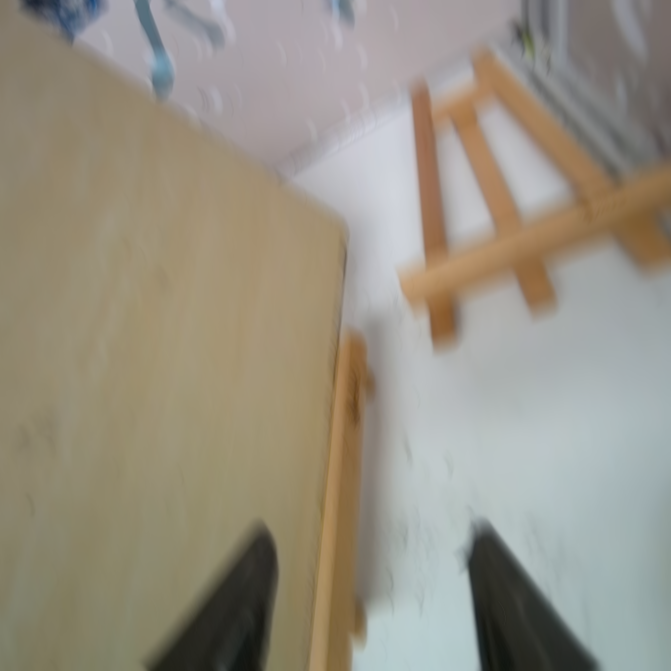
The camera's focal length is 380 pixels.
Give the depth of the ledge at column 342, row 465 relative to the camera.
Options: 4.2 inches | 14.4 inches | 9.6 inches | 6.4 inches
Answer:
9.6 inches
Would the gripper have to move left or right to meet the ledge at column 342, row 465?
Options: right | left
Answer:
left
